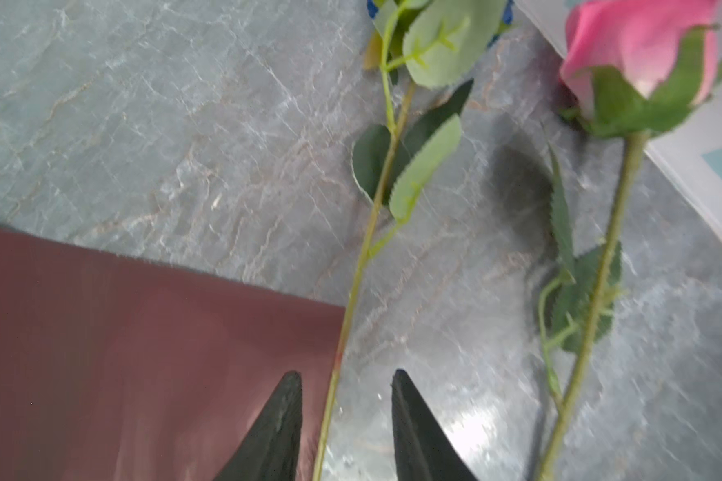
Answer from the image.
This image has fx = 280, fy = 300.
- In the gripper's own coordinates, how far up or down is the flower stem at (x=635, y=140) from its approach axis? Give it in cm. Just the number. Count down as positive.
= -6.8
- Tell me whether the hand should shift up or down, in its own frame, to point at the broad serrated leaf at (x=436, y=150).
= up
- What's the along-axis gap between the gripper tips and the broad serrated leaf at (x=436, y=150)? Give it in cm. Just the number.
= 5.0
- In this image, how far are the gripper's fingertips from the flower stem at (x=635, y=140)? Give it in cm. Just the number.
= 15.7
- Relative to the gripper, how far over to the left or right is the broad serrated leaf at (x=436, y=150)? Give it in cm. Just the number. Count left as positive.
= -3.7
